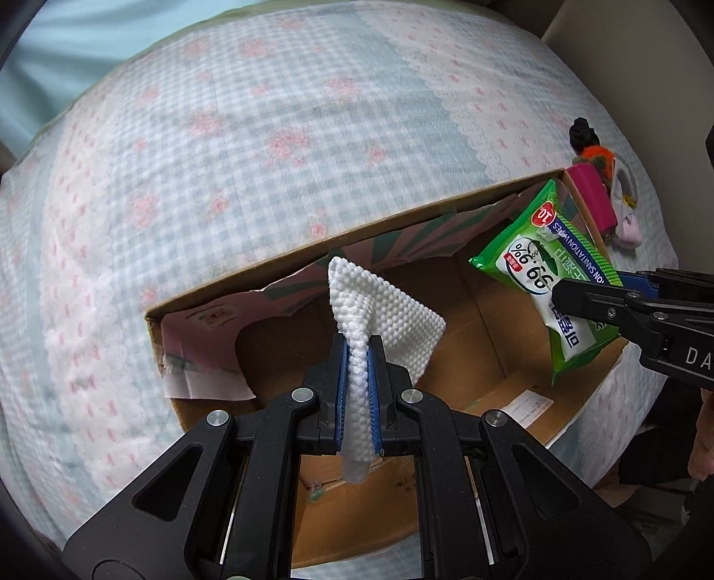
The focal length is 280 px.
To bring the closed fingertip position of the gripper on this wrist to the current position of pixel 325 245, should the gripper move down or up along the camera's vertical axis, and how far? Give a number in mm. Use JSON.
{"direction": "up", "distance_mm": 49}

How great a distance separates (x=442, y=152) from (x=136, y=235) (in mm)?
334

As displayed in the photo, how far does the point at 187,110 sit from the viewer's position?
24.4 centimetres

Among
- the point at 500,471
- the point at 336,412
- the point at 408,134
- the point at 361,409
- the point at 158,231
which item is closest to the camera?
the point at 500,471

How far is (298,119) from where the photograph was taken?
254 millimetres

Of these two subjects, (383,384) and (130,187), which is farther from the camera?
(130,187)

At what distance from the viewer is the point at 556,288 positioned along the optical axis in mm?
119

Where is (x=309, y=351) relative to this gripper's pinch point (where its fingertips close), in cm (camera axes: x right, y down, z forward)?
(-3.7, 2.4, 7.3)

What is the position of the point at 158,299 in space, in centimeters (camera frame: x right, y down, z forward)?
(-18.2, 2.3, 20.2)

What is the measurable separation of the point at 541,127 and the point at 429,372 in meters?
0.387

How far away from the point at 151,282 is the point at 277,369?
0.483 feet

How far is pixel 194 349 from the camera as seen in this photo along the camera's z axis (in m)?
0.137

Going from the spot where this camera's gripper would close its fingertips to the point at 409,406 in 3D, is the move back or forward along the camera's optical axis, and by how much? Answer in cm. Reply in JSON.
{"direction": "back", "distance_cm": 5.8}

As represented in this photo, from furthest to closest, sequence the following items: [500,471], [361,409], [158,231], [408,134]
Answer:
[408,134] → [158,231] → [361,409] → [500,471]

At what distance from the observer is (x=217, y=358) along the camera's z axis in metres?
0.160

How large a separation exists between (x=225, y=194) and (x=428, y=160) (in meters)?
0.204

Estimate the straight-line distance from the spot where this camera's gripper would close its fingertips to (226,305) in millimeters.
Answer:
77

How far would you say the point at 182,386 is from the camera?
111 millimetres

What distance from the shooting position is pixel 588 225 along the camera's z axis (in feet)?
0.538

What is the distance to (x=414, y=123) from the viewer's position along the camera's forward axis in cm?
27.1

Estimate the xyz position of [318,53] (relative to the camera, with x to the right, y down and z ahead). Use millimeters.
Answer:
(-53, -298, 280)

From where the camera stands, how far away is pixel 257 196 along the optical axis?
0.762 feet

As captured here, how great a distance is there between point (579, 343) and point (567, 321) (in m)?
0.018

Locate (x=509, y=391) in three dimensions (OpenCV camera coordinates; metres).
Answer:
(0.125, 0.097, 0.187)

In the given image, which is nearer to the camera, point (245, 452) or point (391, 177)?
point (245, 452)

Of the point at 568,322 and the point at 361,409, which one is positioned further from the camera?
the point at 568,322
